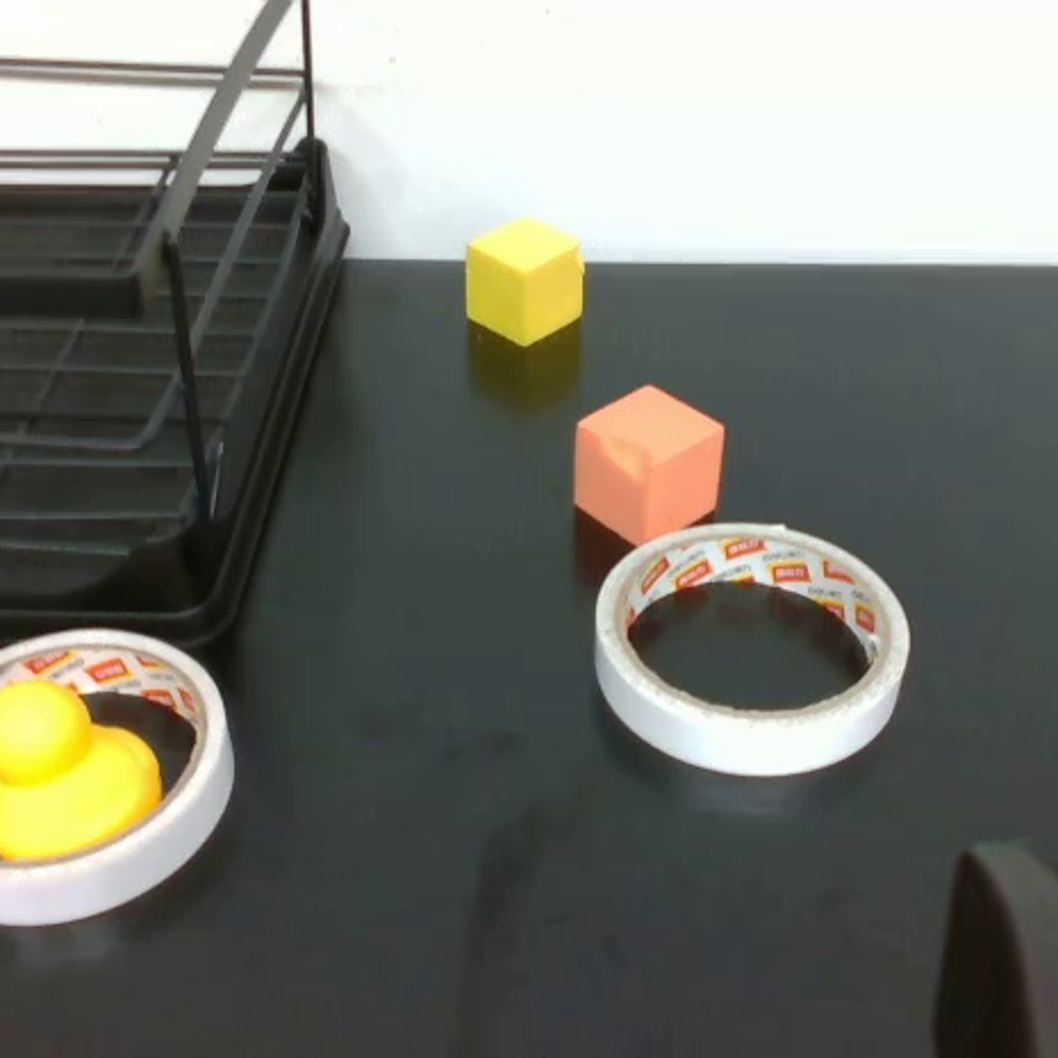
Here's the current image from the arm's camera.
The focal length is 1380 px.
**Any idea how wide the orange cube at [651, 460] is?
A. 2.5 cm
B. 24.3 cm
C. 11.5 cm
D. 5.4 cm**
D.

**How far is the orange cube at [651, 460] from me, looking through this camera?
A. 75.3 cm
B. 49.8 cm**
B.

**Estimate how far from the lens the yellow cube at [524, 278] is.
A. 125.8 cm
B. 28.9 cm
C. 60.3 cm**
C.

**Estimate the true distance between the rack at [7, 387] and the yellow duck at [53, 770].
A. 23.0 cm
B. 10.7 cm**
A.

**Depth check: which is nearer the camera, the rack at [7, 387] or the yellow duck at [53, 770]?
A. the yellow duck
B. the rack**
A.

